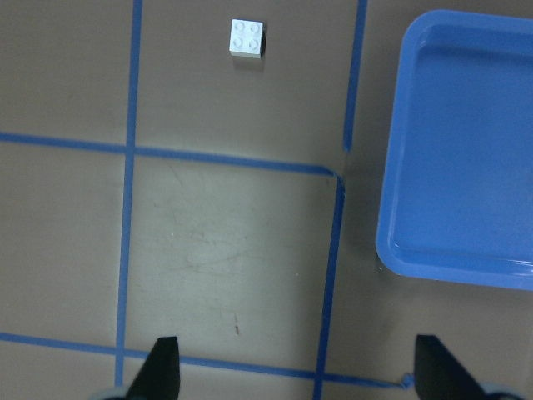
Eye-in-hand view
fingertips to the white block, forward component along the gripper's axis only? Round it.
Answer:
27 centimetres
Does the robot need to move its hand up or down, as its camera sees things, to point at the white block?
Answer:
Up
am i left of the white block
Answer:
No
